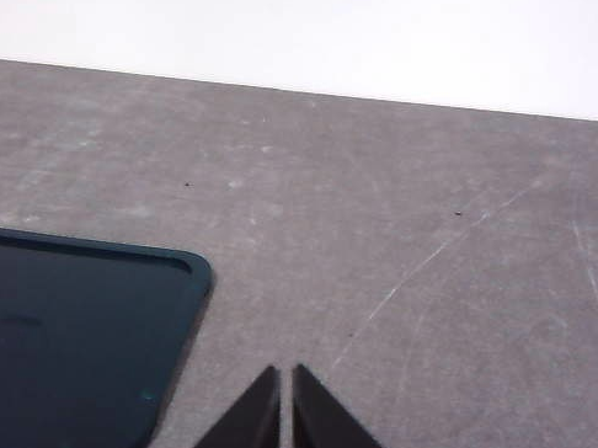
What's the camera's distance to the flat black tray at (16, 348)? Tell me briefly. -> 281 millimeters from the camera.
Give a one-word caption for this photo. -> Tabletop
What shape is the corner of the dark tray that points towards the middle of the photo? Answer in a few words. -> A rounded corner
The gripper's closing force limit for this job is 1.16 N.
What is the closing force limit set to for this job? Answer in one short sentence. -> The closing force limit is 1.16 N.
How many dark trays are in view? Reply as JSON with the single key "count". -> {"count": 1}
